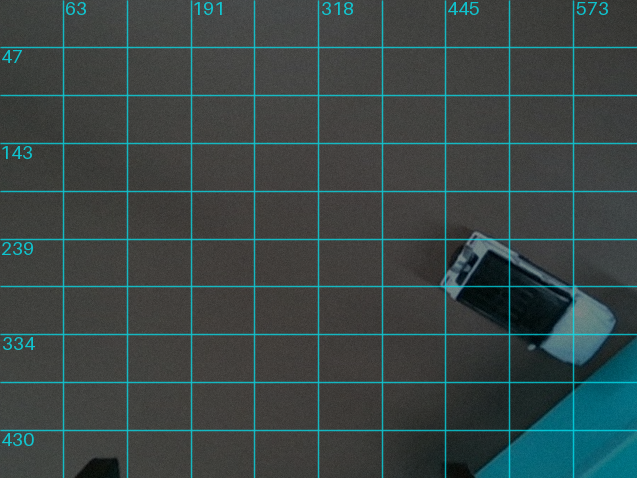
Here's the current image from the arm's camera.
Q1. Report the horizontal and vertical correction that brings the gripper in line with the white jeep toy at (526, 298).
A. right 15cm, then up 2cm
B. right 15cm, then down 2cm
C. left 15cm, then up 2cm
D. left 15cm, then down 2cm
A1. A.

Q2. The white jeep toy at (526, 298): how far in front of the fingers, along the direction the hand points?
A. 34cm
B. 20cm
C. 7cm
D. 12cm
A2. B.

